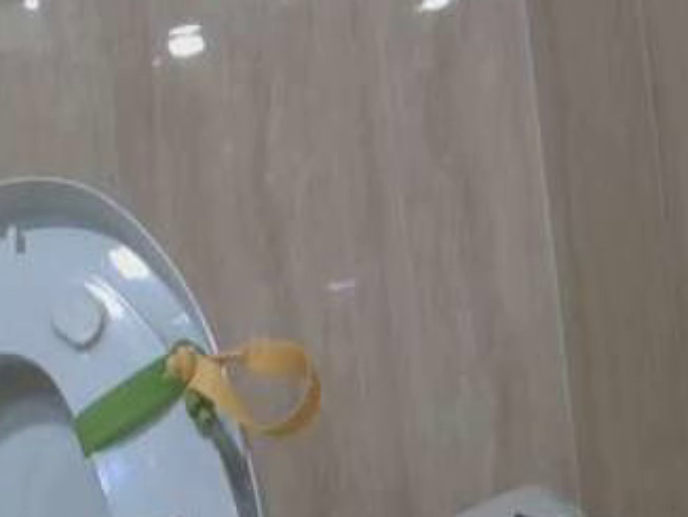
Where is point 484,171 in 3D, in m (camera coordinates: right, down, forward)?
(0.147, -0.067, 0.728)

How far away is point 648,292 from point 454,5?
0.316 m

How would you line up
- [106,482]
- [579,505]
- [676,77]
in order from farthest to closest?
[579,505] > [676,77] > [106,482]

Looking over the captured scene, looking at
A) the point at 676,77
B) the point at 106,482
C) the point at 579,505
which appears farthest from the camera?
the point at 579,505

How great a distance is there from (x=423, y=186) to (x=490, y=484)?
240 millimetres

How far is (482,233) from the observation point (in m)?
0.720

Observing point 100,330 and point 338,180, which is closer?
point 100,330

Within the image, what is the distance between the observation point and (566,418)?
0.690 m

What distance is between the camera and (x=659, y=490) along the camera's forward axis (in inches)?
22.82

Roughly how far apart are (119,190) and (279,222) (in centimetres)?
17.8

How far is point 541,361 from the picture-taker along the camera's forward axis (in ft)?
2.290

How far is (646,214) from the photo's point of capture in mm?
574

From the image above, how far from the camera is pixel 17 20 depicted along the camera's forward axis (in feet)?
2.491

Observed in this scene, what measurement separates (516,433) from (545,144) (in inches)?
9.01

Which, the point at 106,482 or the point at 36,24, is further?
the point at 36,24

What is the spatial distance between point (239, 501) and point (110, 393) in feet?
0.316

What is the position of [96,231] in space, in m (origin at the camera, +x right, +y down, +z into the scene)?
(-0.184, -0.015, 0.508)

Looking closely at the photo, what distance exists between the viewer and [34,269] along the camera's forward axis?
487 mm

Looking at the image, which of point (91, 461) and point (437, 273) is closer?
point (91, 461)

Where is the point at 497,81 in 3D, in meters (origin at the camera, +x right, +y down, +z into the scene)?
(0.161, -0.139, 0.740)

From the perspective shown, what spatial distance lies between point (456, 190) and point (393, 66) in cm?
12.1

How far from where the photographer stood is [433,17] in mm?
752

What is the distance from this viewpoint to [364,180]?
73.3 centimetres
